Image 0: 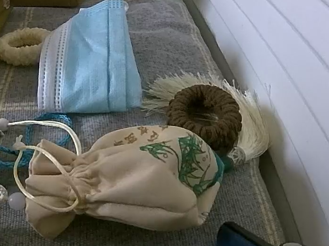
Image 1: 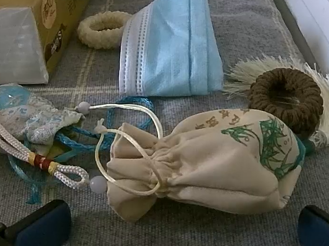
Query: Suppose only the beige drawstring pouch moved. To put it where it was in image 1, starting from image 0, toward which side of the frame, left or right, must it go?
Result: right
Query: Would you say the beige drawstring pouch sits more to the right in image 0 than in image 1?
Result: no
